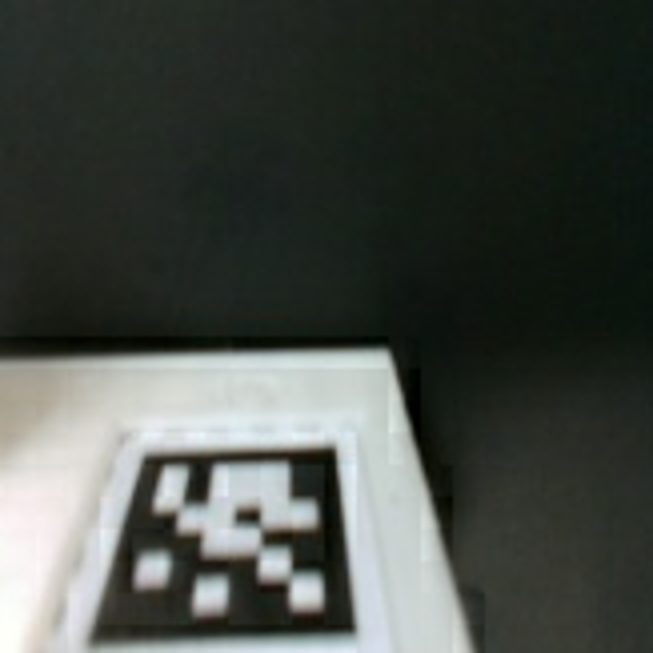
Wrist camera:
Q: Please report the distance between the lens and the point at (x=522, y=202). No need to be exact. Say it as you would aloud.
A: Nine centimetres.
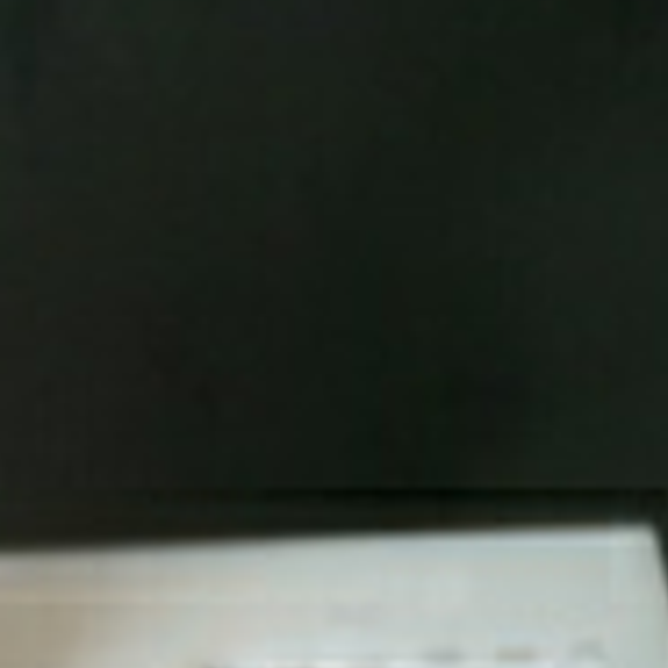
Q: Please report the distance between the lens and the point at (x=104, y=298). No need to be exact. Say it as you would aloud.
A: Fourteen centimetres.
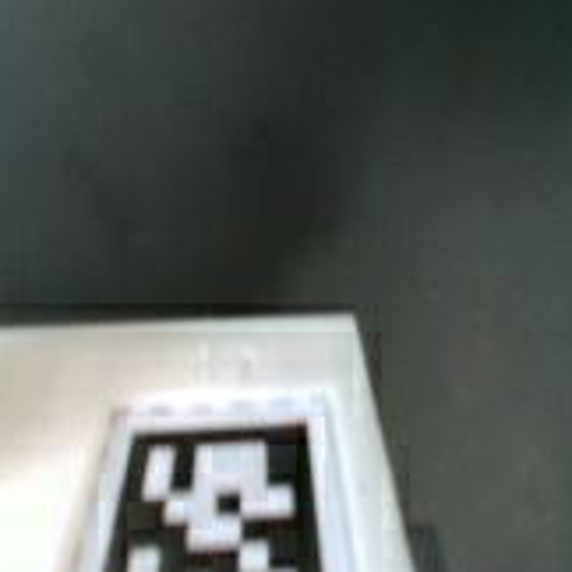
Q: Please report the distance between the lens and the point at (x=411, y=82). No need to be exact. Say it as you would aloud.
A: Eleven centimetres.
